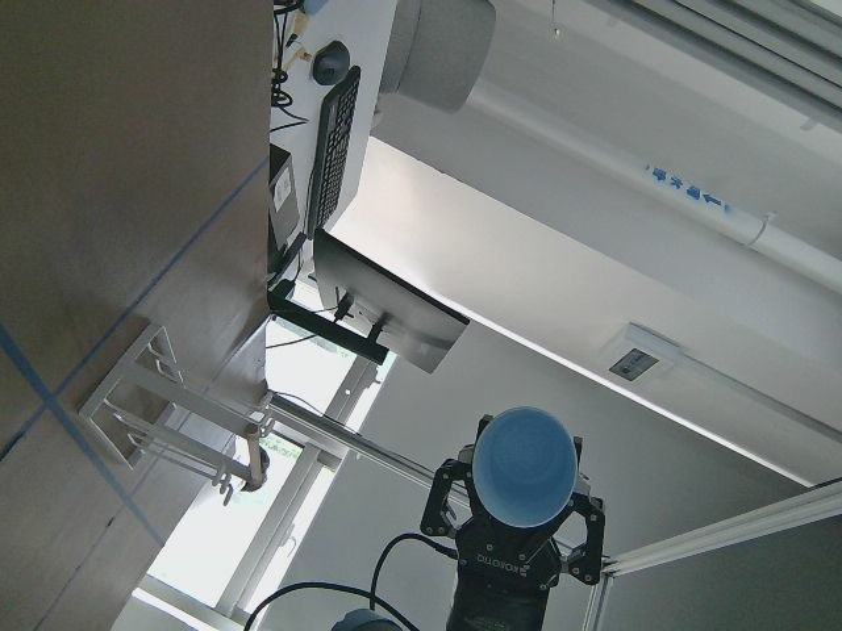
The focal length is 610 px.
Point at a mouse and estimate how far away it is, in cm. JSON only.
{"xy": [332, 62], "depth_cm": 107.1}
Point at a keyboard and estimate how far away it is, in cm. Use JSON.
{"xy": [337, 105], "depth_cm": 123.2}
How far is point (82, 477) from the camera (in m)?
0.737
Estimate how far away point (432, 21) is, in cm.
196.7
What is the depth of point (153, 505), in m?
1.058
